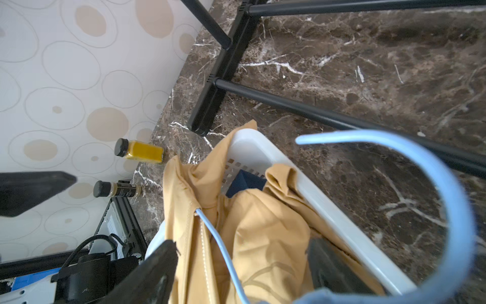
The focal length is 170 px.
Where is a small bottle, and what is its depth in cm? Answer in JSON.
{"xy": [134, 150], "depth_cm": 42.2}
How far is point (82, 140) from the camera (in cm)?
49.4
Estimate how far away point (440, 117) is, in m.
0.188
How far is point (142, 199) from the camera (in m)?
0.504
